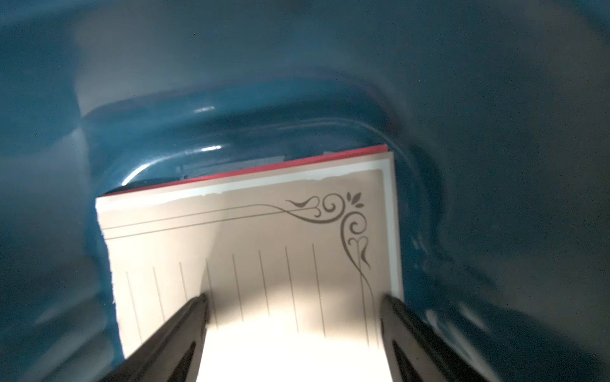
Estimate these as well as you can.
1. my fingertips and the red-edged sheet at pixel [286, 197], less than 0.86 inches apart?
no
